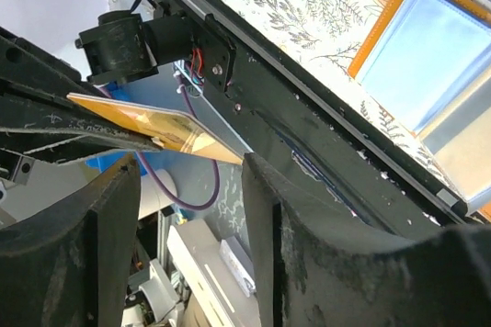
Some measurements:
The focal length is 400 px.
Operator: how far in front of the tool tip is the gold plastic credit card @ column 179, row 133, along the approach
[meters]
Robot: approximately 0.030 m
